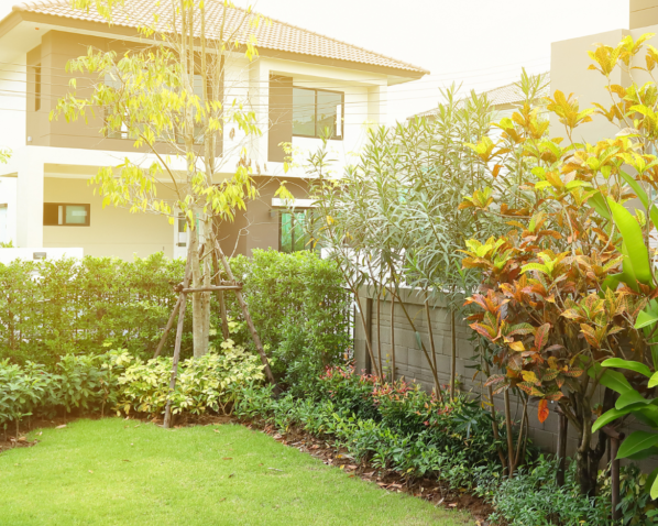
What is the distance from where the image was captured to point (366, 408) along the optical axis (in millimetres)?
6413

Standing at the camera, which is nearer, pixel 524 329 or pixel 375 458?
pixel 524 329

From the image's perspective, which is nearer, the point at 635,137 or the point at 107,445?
the point at 635,137

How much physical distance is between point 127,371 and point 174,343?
700 millimetres

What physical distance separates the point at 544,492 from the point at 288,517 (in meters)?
1.61

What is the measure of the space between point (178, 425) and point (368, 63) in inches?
645

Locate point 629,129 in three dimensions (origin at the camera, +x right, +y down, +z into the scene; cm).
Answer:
(182, -81, 436)

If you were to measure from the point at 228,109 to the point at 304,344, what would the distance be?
2.80 meters

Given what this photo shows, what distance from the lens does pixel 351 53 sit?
22.3m

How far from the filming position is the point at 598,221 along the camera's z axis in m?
4.33

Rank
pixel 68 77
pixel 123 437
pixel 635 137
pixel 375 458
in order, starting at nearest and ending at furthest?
1. pixel 635 137
2. pixel 375 458
3. pixel 123 437
4. pixel 68 77

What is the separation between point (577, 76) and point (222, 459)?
4.60 metres

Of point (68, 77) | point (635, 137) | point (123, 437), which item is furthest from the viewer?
point (68, 77)

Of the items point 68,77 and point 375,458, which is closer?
point 375,458

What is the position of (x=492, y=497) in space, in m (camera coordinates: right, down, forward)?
(1.03, 1.47, 4.58)

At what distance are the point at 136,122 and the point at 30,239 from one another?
39.0 ft

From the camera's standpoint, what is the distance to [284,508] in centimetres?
491

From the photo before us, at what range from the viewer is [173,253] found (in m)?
21.5

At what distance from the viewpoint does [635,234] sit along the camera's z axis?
3.67 metres

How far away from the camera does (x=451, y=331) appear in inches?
227

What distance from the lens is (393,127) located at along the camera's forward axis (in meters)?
6.11

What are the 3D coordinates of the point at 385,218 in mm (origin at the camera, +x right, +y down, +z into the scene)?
(433, -335, 5590)

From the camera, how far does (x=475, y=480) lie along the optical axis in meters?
4.97
